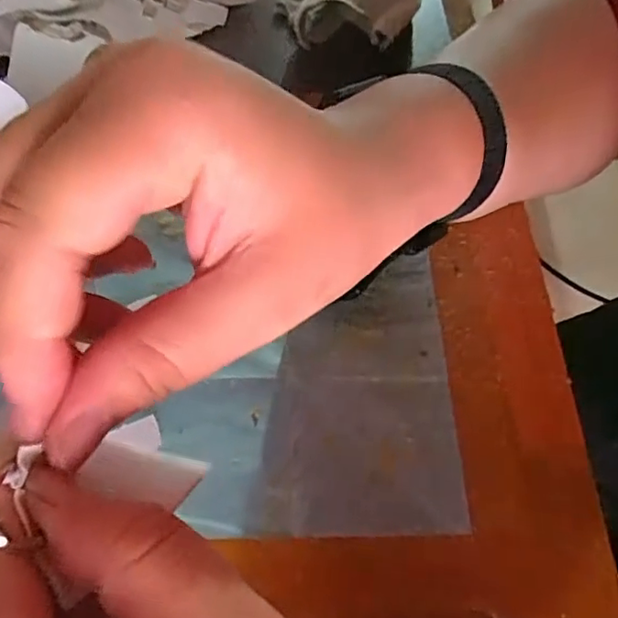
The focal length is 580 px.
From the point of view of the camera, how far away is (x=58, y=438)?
4.79 inches

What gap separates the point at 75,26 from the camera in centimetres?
32.1

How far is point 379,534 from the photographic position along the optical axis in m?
0.230

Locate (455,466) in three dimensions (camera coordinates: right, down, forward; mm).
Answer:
(59, 64, 242)

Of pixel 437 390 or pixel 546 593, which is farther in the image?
pixel 437 390

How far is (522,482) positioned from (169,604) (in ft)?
0.561

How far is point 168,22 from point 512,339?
0.898ft

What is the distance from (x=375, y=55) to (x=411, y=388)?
21.6 centimetres

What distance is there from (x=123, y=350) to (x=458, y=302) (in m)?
0.192

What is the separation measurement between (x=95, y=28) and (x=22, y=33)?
0.134 ft

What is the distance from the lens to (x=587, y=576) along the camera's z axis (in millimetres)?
223

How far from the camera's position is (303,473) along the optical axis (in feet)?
0.787

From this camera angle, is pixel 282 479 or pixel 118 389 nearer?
pixel 118 389

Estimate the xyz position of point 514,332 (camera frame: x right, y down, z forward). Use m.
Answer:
(0.095, 0.011, 0.273)

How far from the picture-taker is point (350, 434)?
0.815 feet

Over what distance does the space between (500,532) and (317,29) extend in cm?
29.0

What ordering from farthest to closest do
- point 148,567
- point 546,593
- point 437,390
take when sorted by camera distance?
point 437,390, point 546,593, point 148,567

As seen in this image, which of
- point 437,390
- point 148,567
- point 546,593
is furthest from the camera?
point 437,390

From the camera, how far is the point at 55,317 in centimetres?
11.7

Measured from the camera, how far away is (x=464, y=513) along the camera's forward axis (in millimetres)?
234

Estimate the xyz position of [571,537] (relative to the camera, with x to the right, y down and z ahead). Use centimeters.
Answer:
(10.0, 8.7, 22.9)

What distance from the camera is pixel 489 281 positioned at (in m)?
0.288

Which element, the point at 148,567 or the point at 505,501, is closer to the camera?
the point at 148,567
